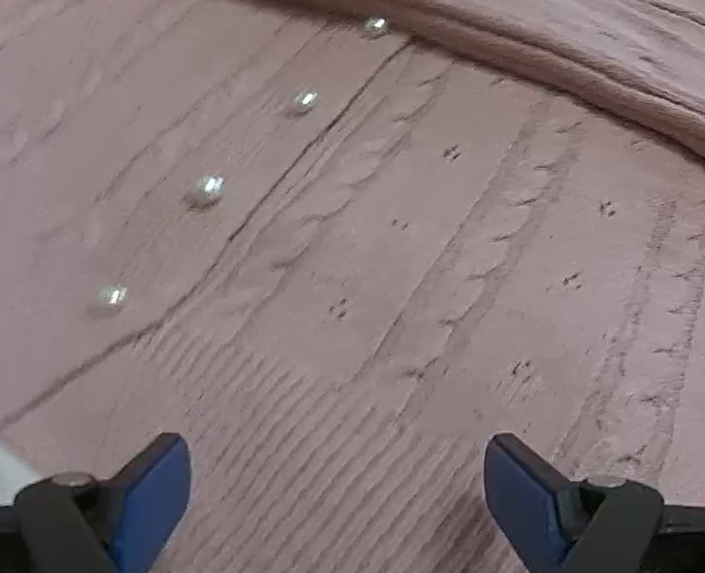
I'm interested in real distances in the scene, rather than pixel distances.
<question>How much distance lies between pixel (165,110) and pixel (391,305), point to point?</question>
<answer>Approximately 144 millimeters.</answer>
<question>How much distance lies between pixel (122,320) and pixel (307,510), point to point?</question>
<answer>Approximately 93 millimeters.</answer>
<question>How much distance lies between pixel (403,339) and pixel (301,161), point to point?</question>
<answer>Approximately 98 millimeters.</answer>
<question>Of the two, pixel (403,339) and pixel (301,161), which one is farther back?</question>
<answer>Pixel (301,161) is the farther one.</answer>
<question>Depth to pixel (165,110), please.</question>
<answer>I'd estimate 306 millimeters.</answer>
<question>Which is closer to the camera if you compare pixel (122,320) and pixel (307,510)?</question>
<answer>Should be pixel (307,510).</answer>
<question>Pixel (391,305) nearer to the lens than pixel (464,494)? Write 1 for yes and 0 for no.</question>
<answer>0</answer>
